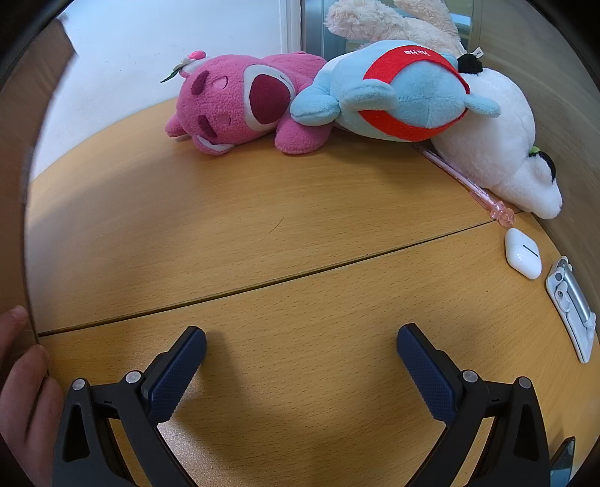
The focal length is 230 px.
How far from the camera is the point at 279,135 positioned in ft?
0.667

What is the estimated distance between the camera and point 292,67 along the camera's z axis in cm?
21.9

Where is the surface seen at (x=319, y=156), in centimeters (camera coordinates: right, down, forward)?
(1.9, -10.5, 21.4)

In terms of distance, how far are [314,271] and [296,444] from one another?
3.79 inches

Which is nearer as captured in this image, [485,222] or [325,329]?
[325,329]

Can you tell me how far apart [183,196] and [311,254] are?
0.132 meters

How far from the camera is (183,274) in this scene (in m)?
0.135

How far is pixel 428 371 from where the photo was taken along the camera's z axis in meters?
0.072

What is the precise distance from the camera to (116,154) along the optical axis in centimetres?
28.0

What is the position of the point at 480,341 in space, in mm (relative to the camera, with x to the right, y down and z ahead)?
(110, 50, 103)

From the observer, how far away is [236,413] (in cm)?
8.9

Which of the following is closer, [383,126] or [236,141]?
[383,126]

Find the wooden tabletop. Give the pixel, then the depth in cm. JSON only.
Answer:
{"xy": [262, 225], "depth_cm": 15.8}

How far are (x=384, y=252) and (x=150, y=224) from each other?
184 millimetres

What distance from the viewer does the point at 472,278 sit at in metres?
0.130

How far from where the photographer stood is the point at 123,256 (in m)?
0.145

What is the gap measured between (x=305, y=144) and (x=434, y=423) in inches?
9.55

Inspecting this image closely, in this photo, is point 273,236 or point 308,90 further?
point 308,90
